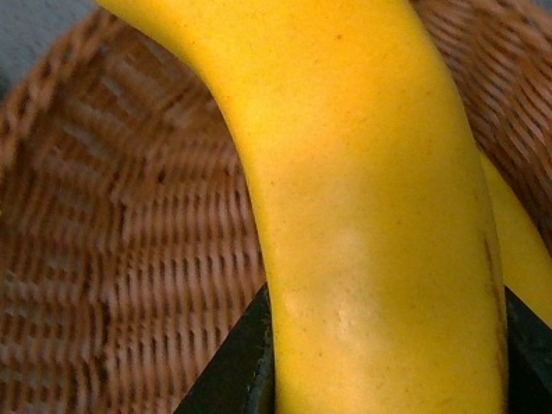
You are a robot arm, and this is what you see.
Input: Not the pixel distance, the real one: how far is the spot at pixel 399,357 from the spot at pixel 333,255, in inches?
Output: About 0.6 in.
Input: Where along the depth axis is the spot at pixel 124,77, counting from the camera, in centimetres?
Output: About 23.5 cm.
